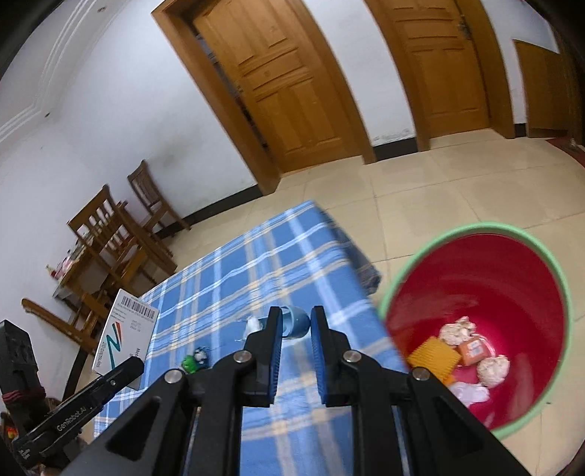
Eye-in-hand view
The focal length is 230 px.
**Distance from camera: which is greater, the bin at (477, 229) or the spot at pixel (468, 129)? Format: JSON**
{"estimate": "spot at pixel (468, 129)"}

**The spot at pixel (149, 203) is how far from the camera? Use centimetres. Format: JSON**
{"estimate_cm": 215.2}

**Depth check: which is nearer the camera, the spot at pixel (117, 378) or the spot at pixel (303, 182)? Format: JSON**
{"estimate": "spot at pixel (117, 378)"}

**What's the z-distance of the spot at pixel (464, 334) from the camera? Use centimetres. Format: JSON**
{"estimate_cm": 30.6}

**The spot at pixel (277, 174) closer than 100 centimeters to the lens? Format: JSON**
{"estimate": false}

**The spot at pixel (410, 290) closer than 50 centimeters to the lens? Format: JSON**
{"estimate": true}

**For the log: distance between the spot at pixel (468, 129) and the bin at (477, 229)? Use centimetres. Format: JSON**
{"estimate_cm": 197.9}

